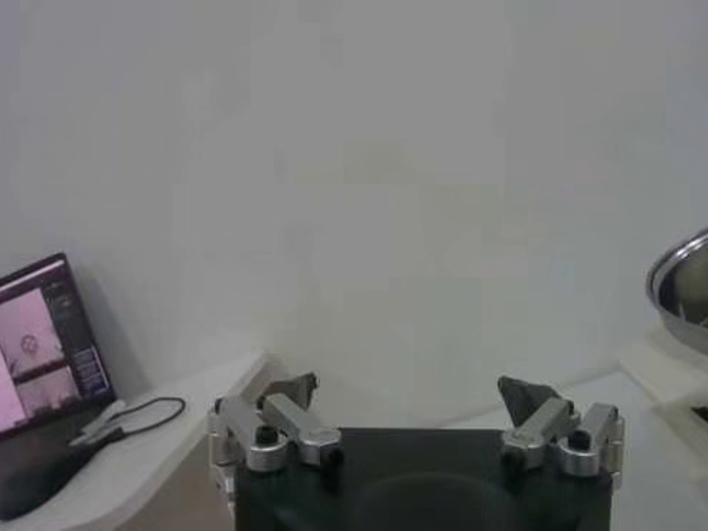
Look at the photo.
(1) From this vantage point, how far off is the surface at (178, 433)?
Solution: 0.542 meters
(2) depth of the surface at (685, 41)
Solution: 0.531 meters
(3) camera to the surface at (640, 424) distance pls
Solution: 0.520 meters
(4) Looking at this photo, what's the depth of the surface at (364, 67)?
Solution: 0.632 meters
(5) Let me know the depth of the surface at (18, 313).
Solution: 0.779 meters
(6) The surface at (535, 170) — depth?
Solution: 0.610 meters
